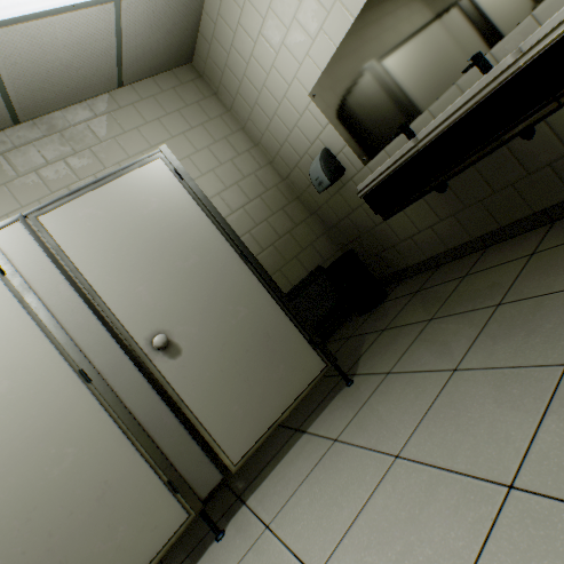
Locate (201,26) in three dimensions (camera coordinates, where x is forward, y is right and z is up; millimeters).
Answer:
(3543, -808, 2584)

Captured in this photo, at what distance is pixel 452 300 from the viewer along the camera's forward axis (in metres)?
2.41

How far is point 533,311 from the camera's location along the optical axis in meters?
1.68

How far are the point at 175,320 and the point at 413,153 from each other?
169 cm

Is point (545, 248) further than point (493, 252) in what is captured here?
No

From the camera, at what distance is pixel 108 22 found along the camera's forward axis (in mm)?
2840

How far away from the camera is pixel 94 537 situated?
1708mm

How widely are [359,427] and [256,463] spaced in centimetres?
86

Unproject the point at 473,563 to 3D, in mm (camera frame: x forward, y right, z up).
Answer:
(969, 484, -707)

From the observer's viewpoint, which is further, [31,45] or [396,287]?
[396,287]

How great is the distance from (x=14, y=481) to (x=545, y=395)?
211cm

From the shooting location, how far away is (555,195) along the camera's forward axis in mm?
2244

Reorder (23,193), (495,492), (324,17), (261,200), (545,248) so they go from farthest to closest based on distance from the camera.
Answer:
(261,200), (23,193), (324,17), (545,248), (495,492)

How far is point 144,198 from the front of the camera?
2214 mm

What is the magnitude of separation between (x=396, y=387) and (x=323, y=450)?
504 millimetres

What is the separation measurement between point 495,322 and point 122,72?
3.78 meters

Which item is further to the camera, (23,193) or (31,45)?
(23,193)

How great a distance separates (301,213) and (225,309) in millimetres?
2105

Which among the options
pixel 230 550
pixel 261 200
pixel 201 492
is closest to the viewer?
pixel 230 550

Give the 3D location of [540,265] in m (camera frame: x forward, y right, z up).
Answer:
(1.98, 1.41, 0.09)

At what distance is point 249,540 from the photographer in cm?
175

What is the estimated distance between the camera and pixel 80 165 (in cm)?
329

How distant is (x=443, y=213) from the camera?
9.49ft
